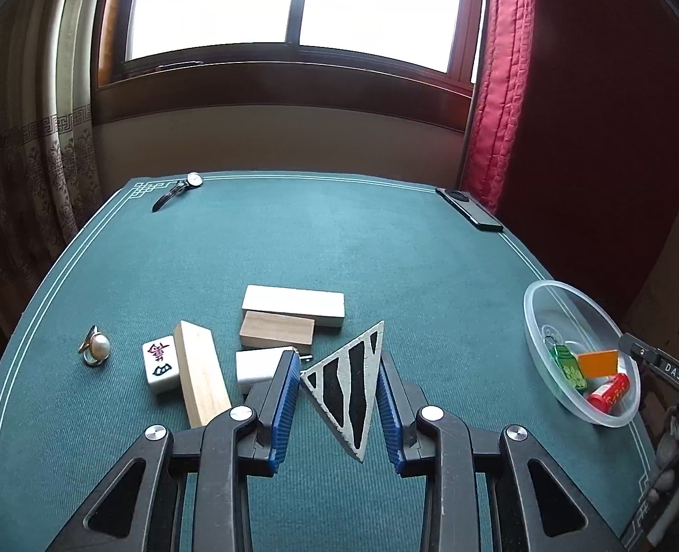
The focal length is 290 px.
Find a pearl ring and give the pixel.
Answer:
[96, 348]

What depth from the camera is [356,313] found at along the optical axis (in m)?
0.277

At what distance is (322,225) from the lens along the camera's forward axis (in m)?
0.396

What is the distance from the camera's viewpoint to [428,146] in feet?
2.341

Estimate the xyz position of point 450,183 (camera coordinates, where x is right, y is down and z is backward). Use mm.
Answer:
(330, -276, -783)

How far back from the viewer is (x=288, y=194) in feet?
1.507

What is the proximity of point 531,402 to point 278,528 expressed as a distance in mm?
245

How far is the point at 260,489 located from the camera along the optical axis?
14.2cm

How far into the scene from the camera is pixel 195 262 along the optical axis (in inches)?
11.82

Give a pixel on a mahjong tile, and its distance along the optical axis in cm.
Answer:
(160, 363), 17.8 cm

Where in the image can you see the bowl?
(533, 321)

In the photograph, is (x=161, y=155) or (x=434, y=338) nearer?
(x=434, y=338)

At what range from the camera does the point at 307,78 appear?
1.879ft

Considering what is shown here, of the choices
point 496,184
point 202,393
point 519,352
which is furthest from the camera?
point 496,184

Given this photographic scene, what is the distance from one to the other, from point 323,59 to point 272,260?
2.101 feet

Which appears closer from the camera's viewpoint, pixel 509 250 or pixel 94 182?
pixel 509 250

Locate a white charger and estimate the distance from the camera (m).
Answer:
(258, 363), 0.195 m

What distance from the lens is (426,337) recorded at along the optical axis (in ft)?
0.871

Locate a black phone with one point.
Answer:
(469,208)

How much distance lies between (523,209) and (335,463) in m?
0.650

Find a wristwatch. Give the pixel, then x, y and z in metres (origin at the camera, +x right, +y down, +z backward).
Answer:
[176, 191], at (-0.267, -0.141, -0.406)

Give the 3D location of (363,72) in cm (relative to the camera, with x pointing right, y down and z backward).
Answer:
(6.1, -49.9, -57.9)

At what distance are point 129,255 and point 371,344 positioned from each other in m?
0.338
